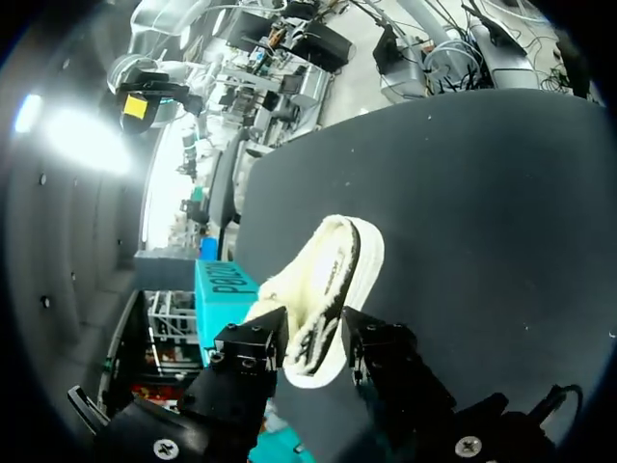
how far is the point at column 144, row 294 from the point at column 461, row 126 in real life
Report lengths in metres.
5.146 m

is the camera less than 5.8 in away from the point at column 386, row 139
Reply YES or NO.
NO

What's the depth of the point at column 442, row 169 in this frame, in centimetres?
16.4 cm

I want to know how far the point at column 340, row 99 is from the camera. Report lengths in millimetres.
1518 mm

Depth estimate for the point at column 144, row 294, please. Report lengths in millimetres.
3188 mm

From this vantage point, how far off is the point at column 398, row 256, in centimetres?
20.1 cm

